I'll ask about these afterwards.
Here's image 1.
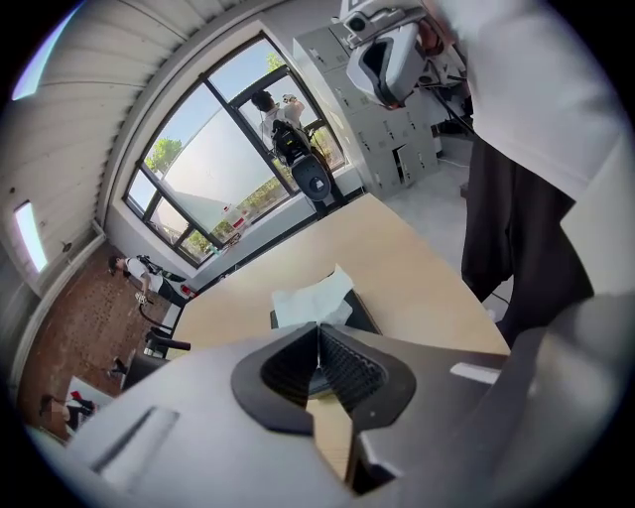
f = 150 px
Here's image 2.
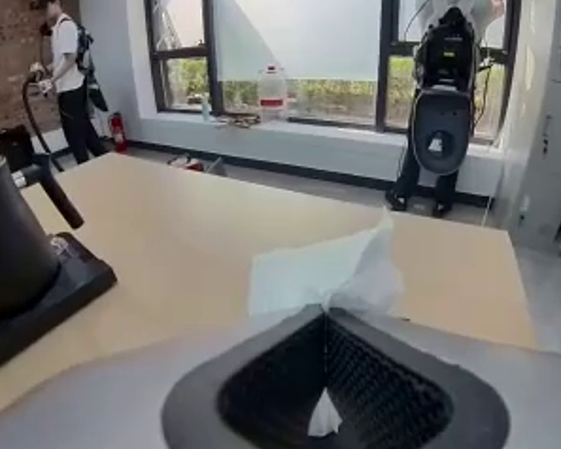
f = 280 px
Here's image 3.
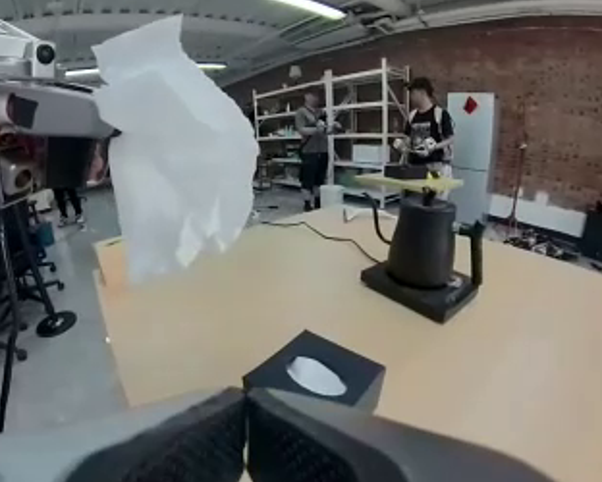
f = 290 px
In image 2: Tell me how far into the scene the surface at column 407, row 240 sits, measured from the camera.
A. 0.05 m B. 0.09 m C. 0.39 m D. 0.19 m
C. 0.39 m
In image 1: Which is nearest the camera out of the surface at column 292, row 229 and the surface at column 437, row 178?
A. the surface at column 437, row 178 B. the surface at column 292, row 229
A. the surface at column 437, row 178
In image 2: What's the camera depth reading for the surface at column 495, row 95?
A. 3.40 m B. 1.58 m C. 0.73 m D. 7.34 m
B. 1.58 m
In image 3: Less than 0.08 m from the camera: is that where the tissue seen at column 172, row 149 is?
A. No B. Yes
A. No
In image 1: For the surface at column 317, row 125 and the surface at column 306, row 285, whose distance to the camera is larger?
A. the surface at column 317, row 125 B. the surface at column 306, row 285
A. the surface at column 317, row 125
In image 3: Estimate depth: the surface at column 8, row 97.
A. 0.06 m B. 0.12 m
B. 0.12 m
